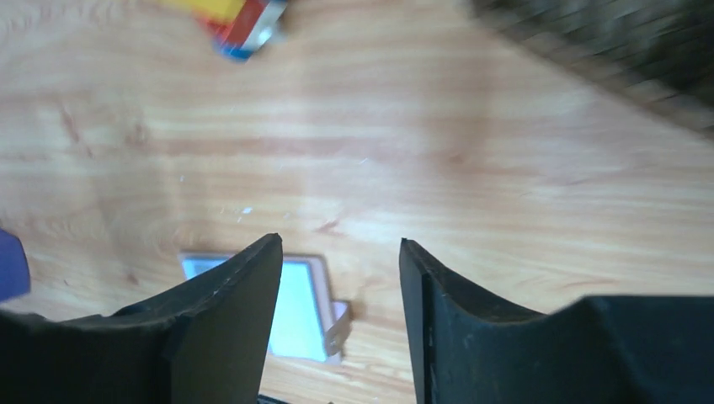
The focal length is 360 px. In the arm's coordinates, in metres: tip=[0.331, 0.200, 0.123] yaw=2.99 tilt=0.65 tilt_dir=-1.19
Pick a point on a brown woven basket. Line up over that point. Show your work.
Brown woven basket: at (636, 44)
Going straight down, the gripper lands at: (402, 178)
Gap right in the image ≈ 0.114 m
Gap up in the image ≈ 0.079 m
Image right, in the arm's axes = (cos(yaw), sin(yaw)) = (cos(2.99), sin(2.99)) = (-0.989, 0.151)
Image up, in the arm's axes = (-sin(yaw), cos(yaw)) = (-0.151, -0.989)
Move = gap right * image right + gap up * image up = 0.114 * (-0.989, 0.151) + 0.079 * (-0.151, -0.989) = (-0.125, -0.061) m
Target = tip + move = (0.331, 0.200) + (-0.125, -0.061) = (0.206, 0.139) m
Length of the move = sqrt((-0.125)^2 + (-0.061)^2) = 0.139 m
Lined up to begin with (within 0.02 m)? 0.139 >= 0.02, so no
